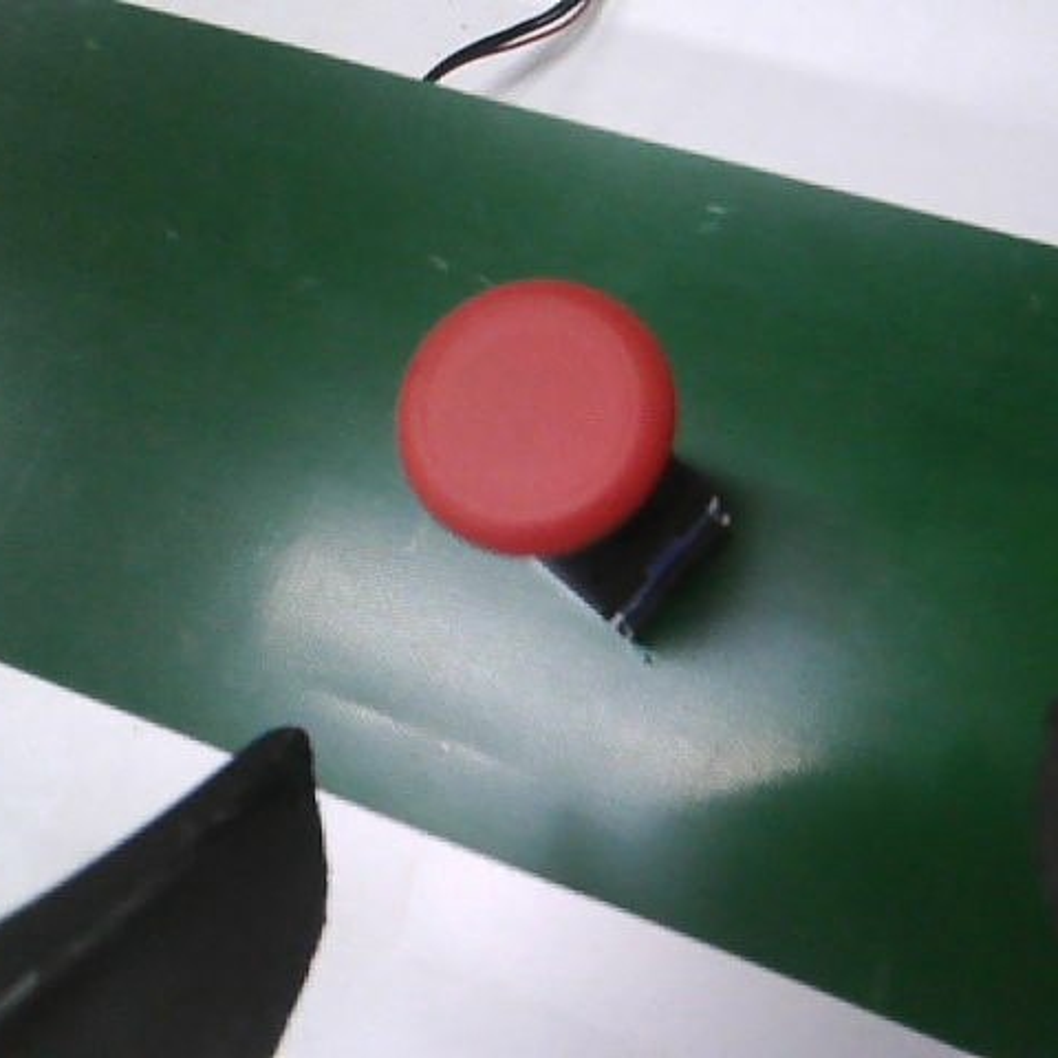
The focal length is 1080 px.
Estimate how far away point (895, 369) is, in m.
0.217
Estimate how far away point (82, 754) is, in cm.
28.8
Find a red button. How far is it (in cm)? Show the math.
Position in the image: (534, 417)
Opposite edges: (397, 417), (675, 417)
Span in pixels = 675 - 397 = 278 px
Actual span ≈ 3.7 cm
Depth = focal length · actual span / span in pixels = 1080 · 3.7 / 278 = 14.4 cm
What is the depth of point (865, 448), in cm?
21.4
